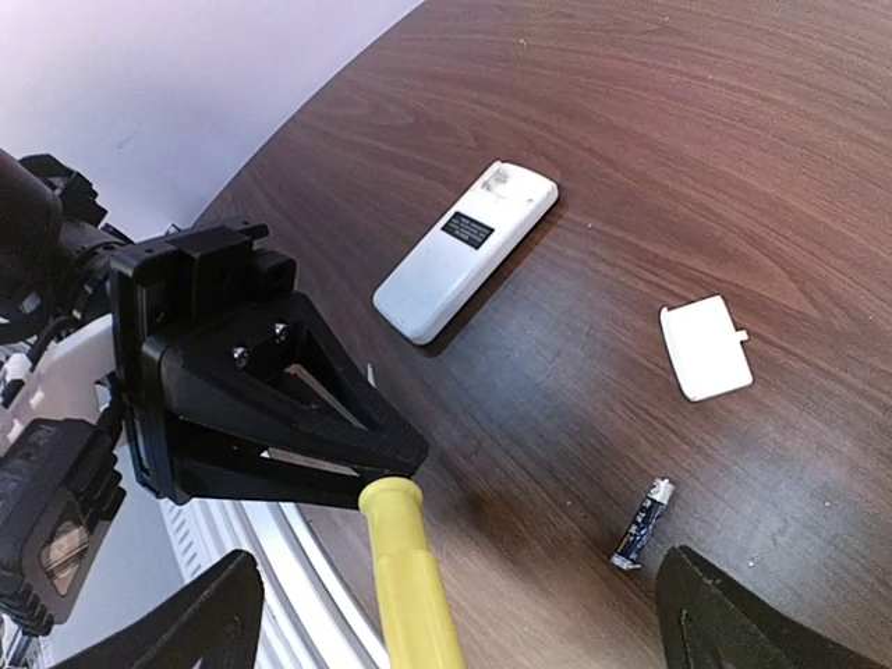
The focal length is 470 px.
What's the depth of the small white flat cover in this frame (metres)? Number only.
0.204
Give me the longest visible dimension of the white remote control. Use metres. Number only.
0.132
